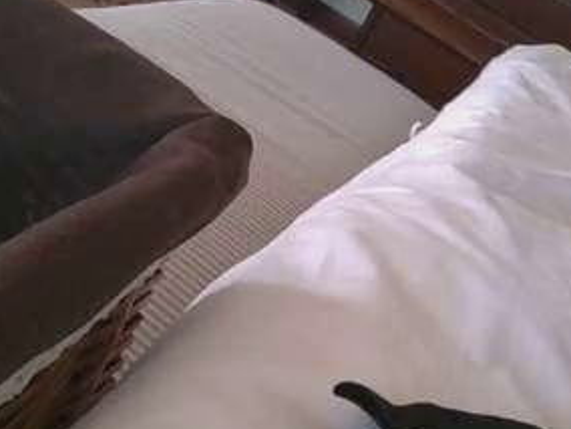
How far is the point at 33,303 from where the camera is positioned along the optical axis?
188 mm

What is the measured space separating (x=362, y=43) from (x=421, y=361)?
2.59 meters

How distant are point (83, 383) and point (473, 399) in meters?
0.14

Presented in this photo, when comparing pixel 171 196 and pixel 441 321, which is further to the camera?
pixel 441 321

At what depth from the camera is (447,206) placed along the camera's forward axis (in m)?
0.45

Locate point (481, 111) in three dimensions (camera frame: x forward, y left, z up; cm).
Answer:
(70.9, -17.6, 9.1)

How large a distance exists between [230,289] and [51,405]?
0.08m

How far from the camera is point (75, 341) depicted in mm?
238

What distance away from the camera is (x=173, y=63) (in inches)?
36.94

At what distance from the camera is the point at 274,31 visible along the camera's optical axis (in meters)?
1.24

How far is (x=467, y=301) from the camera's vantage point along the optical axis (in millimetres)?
350

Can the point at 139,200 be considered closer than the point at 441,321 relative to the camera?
Yes

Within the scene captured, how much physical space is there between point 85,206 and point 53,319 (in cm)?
3.8

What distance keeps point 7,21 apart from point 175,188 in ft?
0.39

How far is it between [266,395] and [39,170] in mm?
158

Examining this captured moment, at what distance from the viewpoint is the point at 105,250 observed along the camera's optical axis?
0.708 feet

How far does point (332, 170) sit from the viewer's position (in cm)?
90.4

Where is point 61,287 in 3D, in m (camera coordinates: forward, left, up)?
(0.198, 0.054, -0.018)

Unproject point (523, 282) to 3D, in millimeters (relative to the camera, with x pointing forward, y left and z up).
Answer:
(391, -120, -35)

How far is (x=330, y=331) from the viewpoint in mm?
267
